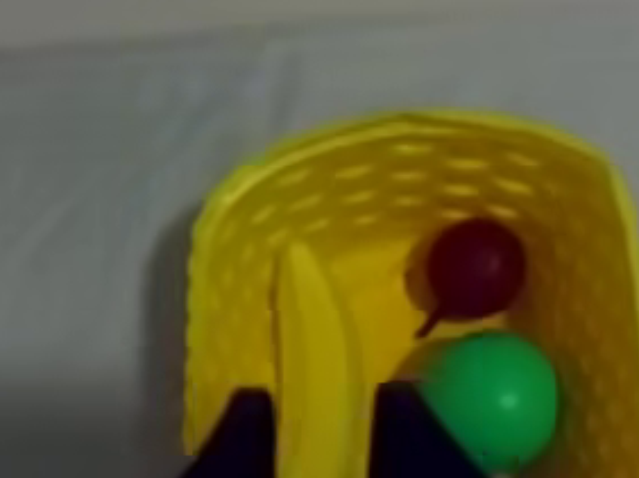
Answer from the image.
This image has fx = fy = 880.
**Question:** If image x increased to the left instead, would the x of the banana minus the x of the small red fruit at (474, 263) be positive or negative?
**Answer:** Positive

**Question:** If I'm facing the camera, should I look to my right or left of the banana to find the round green fruit at (495, 395)?
**Answer:** Left

**Question:** Someone facing the camera is told to glance toward the yellow basket at (606, 297). With 12 o'clock straight ahead, should they glance nearer 3 o'clock or 9 o'clock?
**Answer:** 9 o'clock

